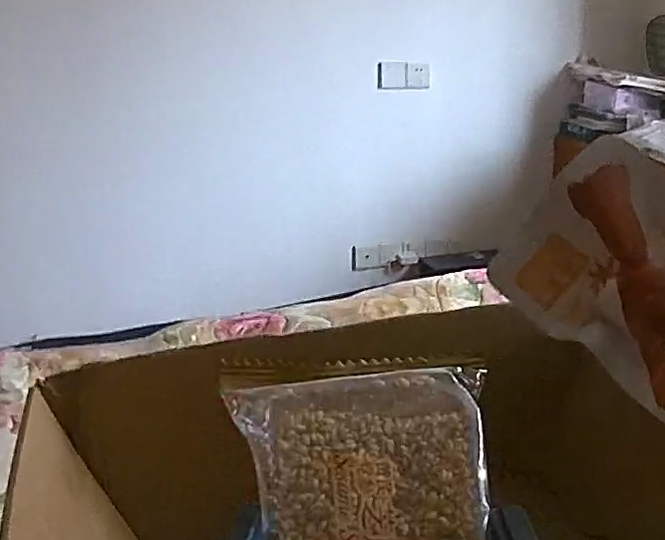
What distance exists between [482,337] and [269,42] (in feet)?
5.290

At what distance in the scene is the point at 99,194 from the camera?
5.718 ft

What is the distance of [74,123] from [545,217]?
1725 millimetres

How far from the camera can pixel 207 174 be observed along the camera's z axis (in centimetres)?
182.1

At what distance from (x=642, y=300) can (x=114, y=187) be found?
1773mm

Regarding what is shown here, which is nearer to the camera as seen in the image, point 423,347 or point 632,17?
point 423,347

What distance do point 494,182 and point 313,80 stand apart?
2.402ft

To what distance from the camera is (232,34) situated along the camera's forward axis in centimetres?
169.2

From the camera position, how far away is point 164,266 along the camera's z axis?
6.168 ft

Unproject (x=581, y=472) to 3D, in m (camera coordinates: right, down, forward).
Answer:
(0.148, 0.118, 0.328)

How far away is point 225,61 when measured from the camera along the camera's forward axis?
171.5 cm

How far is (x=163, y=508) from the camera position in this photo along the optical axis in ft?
0.948

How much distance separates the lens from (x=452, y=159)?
2.017 m

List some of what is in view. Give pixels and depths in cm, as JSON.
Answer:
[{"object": "open cardboard box", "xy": [91, 462], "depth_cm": 27.0}]

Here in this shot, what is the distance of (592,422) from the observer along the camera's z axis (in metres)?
0.322

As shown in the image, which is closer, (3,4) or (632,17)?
(3,4)

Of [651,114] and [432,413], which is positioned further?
[651,114]

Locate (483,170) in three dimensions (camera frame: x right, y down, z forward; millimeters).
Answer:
(512, -352, 2061)
